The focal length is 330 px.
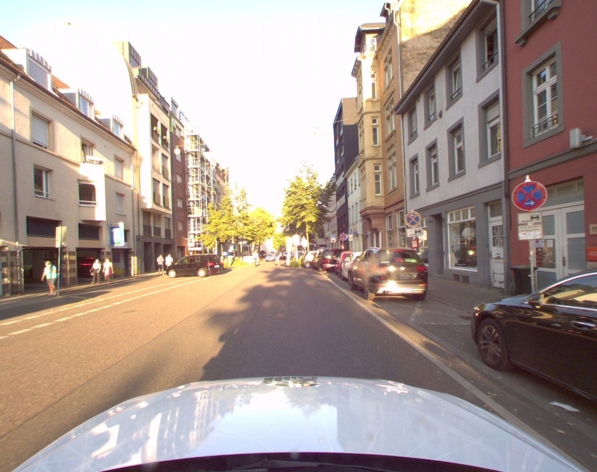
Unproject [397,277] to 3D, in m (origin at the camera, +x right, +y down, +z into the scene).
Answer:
(2.89, 1.22, 9.90)

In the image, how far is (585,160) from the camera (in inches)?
317

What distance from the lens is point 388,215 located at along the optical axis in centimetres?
2435

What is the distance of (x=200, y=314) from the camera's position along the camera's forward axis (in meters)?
8.33

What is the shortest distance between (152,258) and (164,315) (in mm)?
24549

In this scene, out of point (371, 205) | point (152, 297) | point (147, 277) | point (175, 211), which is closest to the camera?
point (152, 297)

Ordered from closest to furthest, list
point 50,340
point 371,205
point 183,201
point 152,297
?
point 50,340 → point 152,297 → point 371,205 → point 183,201

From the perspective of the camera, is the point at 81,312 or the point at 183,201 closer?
the point at 81,312

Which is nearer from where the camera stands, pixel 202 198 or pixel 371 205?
pixel 371 205

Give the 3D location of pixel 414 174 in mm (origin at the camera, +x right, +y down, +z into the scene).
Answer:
(6515, -3386, 19283)

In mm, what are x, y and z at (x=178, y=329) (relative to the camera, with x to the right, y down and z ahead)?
(-2513, 1920, 6719)

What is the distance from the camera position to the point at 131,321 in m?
7.80

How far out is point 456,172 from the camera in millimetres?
14568

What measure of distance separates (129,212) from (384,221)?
20.2 metres

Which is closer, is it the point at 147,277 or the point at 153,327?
the point at 153,327

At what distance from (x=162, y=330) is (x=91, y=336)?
141cm

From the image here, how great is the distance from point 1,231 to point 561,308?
1959 centimetres

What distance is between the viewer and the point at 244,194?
144 ft

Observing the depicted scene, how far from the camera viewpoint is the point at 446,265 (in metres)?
16.5

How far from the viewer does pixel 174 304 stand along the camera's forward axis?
10.5 m

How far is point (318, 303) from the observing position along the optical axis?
9895mm

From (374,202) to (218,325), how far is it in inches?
771

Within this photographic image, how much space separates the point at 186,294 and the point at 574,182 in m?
13.0
